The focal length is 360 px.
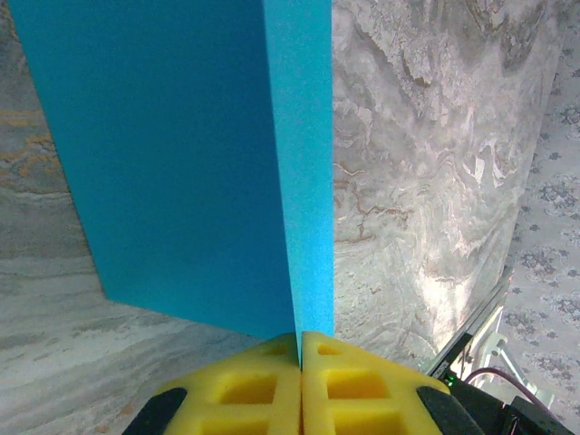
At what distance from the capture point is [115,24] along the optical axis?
64 millimetres

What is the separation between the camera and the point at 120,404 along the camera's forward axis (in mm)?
108

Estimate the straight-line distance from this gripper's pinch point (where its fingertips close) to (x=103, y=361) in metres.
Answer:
0.057

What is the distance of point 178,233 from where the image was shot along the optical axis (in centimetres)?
7.8

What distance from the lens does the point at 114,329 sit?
101 mm

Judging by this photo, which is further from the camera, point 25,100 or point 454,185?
point 454,185

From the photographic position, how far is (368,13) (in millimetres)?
145

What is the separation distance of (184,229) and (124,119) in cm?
2.5

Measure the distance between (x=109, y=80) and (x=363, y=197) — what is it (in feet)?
0.442

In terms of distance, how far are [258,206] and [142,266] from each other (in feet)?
0.118

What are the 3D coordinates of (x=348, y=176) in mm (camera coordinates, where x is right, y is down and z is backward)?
(25, -19, -166)

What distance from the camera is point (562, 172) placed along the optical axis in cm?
51.8

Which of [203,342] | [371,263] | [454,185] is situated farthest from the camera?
[454,185]

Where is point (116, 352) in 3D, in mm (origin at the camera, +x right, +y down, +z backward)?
(-52, 39, -103)

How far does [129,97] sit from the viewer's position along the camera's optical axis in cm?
6.8

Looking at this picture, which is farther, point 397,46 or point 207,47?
point 397,46

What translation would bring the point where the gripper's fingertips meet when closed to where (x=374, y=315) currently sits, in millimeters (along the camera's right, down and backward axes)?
(51, 28, -137)

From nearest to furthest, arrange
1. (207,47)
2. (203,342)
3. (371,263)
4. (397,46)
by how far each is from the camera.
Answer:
(207,47)
(203,342)
(397,46)
(371,263)

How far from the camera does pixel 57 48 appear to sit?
68mm

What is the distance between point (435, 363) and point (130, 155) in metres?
0.400

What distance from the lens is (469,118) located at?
0.861ft

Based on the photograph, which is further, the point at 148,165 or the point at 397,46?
the point at 397,46

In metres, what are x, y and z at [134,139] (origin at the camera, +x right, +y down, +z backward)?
(-0.032, -0.016, -0.071)

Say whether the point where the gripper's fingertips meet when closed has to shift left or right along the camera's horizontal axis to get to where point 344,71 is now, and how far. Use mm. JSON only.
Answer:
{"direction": "right", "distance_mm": 19}

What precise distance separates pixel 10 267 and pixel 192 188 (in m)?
0.046

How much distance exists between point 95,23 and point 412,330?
0.297m

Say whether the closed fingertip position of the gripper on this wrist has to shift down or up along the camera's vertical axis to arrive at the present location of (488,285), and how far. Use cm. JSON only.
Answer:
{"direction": "down", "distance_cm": 5.8}
